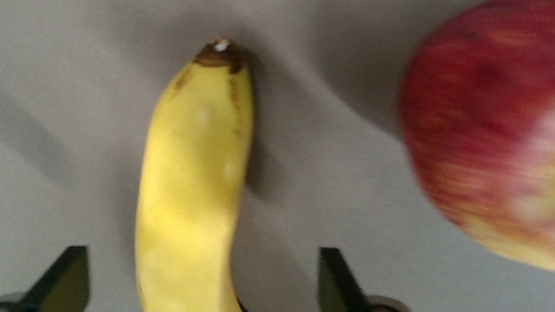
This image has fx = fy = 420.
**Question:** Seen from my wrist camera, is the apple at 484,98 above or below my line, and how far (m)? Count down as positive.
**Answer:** -0.072

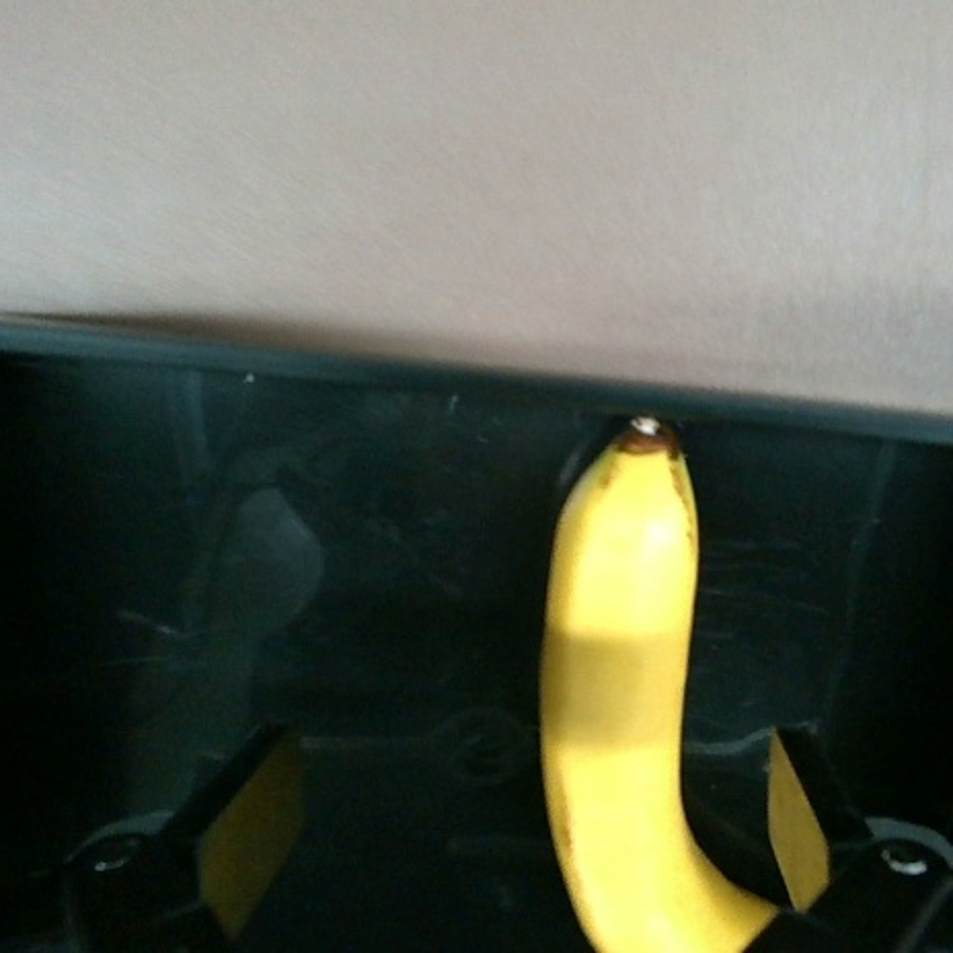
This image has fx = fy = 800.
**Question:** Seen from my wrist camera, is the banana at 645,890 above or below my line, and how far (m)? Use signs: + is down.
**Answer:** 0.049

